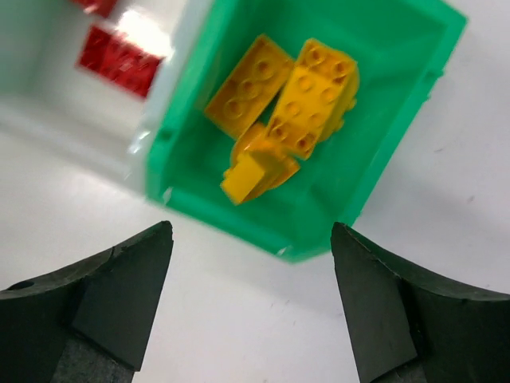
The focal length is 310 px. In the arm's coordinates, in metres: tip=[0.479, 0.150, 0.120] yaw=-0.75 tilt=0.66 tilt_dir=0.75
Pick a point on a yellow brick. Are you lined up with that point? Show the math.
Yellow brick: pixel (263, 72)
Spot straight below the gripper: (249, 194)
Error right in the image ~ 0.010 m
Error up in the image ~ 0.083 m
Image right, in the arm's axes = (cos(yaw), sin(yaw)) = (cos(-0.75), sin(-0.75)) = (0.732, -0.682)
Image up, in the arm's axes = (-sin(yaw), cos(yaw)) = (0.682, 0.732)
Move = error right * image right + error up * image up = 0.010 * (0.732, -0.682) + 0.083 * (0.682, 0.732) = (0.064, 0.054) m
Target = tip + move = (0.479, 0.150) + (0.064, 0.054) = (0.543, 0.204) m
Distance to move = sqrt(0.064**2 + 0.054**2) = 0.084 m
Lined up (within 0.02 m)? 0.084 >= 0.02, so no
